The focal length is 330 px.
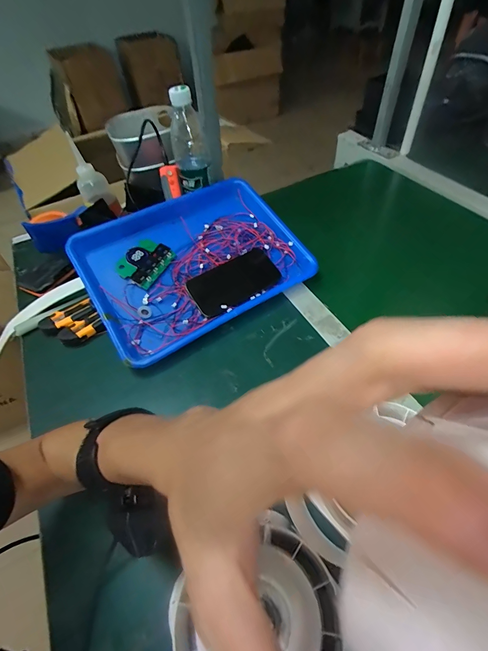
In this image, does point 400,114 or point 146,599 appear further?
point 400,114

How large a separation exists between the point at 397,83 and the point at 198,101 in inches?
18.25

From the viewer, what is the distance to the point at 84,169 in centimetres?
59.7

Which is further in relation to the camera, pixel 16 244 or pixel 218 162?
pixel 16 244

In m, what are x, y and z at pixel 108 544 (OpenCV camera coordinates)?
(-0.132, 0.215, 0.321)

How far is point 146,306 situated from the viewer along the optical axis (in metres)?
0.495

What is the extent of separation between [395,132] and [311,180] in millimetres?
214

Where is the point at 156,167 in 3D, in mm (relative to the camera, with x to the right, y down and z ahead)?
(-164, -296, 616)

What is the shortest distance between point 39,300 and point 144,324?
0.185 metres

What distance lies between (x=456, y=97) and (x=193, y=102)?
0.640 meters

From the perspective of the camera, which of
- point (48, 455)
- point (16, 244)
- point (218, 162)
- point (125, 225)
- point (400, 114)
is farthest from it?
point (400, 114)

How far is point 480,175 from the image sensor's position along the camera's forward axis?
720 mm

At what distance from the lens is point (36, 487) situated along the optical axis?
0.275 metres

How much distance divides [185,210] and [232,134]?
46.8cm

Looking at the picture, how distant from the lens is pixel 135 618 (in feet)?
0.967

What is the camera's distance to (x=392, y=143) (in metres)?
0.779

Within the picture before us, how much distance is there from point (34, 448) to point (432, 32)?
0.910 m

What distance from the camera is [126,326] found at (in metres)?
0.480

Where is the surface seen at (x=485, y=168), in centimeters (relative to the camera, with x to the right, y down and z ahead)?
(53.0, -34.5, 71.9)

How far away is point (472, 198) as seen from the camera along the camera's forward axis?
0.703m

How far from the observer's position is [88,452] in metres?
0.245

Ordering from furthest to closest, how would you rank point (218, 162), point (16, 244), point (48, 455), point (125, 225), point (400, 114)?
point (400, 114) → point (16, 244) → point (218, 162) → point (125, 225) → point (48, 455)
